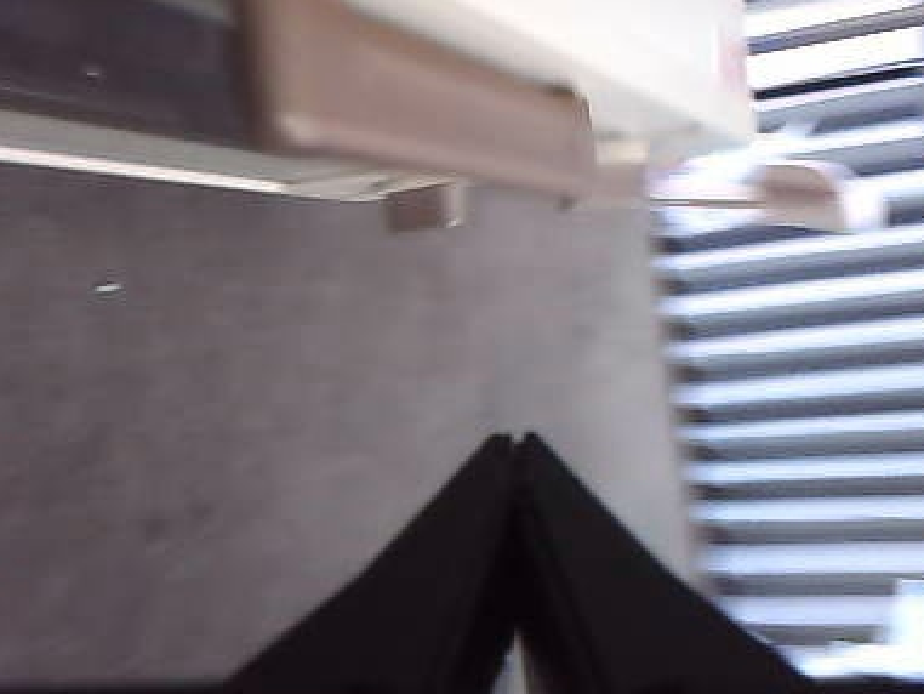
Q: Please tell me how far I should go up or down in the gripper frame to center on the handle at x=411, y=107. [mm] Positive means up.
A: 27
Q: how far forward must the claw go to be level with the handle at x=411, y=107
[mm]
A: 84
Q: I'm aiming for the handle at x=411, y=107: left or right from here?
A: left
